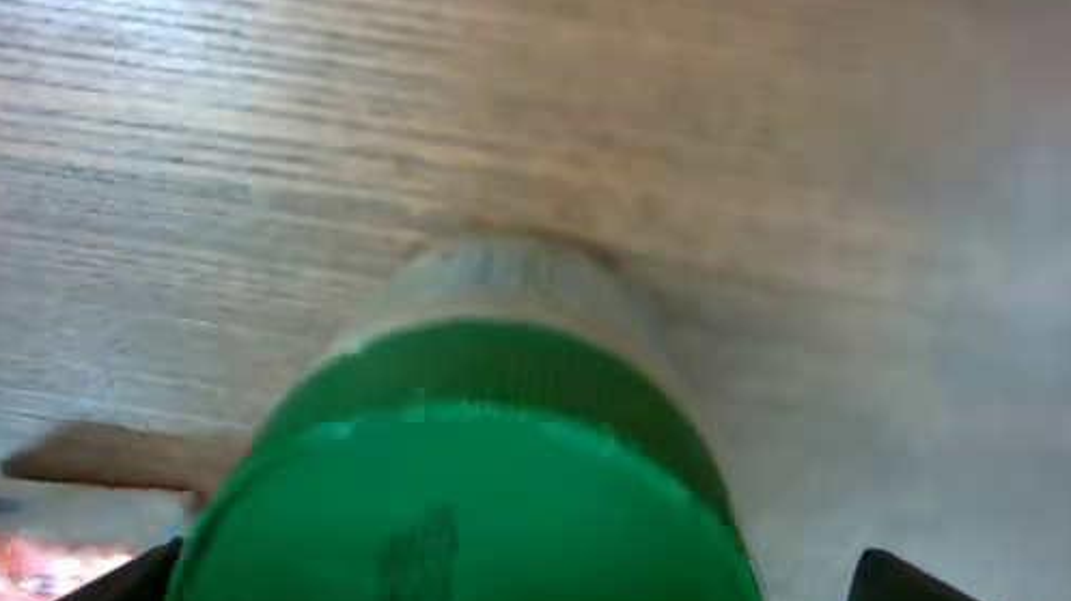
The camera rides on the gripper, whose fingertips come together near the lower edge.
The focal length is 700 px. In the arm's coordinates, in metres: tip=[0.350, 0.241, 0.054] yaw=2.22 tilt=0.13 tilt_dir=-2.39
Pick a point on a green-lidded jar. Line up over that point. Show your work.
Green-lidded jar: at (464, 522)
Going straight down, the gripper lands at: (519, 582)
Error right in the picture ≈ -0.005 m
Error up in the picture ≈ 0.023 m
Picture right, in the arm's axes = (cos(yaw), sin(yaw)) = (cos(2.22), sin(2.22)) = (-0.605, 0.797)
Picture up, in the arm's axes = (-sin(yaw), cos(yaw)) = (-0.797, -0.605)
Move = error right · picture right + error up · picture up = -0.005 · (-0.605, 0.797) + 0.023 · (-0.797, -0.605) = (-0.015, -0.018) m
Target = tip + move = (0.350, 0.241) + (-0.015, -0.018) = (0.335, 0.223) m
Length of the move = √((-0.015)² + (-0.018)²) = 0.023 m
Lined up to begin with (within 0.02 m)? 0.023 ≥ 0.02, so no
